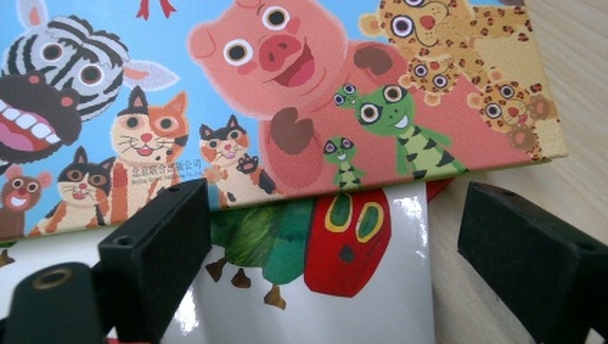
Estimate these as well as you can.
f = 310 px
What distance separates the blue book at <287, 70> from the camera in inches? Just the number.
3.6

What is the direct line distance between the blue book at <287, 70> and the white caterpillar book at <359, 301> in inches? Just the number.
2.8

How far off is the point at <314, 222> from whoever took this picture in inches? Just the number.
3.9

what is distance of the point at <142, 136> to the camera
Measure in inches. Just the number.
3.4

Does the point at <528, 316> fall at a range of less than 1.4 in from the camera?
no

